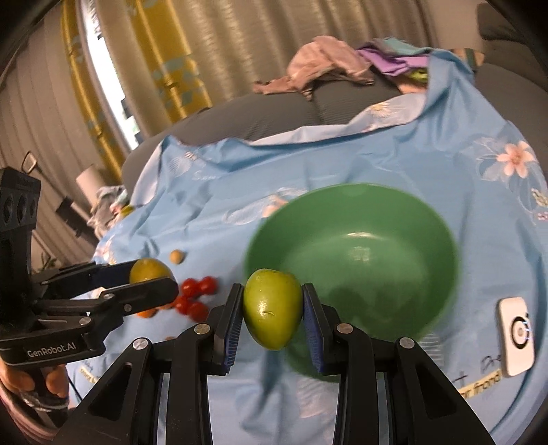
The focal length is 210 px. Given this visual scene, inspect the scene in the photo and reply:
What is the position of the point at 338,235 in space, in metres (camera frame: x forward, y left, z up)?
(0.271, -0.087, -0.001)

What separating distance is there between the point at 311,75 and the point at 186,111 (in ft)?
2.354

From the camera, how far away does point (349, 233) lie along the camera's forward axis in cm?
26.8

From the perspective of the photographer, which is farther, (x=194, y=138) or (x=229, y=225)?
(x=194, y=138)

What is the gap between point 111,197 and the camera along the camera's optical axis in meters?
0.713

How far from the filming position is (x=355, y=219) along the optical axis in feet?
0.855

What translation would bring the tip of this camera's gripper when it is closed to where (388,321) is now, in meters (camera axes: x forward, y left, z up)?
(0.048, -0.116, -0.052)

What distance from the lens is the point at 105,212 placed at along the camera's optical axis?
674mm

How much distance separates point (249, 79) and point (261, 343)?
1.099 metres

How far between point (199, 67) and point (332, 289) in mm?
1141

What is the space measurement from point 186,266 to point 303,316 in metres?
0.298

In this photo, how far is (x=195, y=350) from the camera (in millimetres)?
64

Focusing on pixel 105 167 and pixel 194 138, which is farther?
pixel 105 167

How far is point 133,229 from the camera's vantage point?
50.4 cm

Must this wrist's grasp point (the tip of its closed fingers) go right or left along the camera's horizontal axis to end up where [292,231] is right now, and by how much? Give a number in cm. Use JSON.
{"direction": "right", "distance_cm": 2.3}

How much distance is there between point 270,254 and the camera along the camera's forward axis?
0.241 metres

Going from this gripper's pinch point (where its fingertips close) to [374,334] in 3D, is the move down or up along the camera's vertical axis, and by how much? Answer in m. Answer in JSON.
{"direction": "down", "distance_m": 0.061}

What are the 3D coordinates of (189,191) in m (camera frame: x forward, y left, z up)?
(0.575, 0.244, 0.126)

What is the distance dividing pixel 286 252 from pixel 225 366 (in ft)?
0.656

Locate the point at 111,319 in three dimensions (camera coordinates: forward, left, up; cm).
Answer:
(8.1, 8.5, -4.5)

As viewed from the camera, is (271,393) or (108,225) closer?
(271,393)

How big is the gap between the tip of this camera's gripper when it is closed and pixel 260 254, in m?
0.100

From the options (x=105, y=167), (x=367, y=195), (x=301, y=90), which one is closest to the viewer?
(x=367, y=195)

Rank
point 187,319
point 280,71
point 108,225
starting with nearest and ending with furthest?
point 187,319
point 108,225
point 280,71

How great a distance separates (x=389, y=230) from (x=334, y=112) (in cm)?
43.9

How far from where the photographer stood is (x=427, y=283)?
0.586 feet

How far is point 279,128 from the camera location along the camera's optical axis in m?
0.555
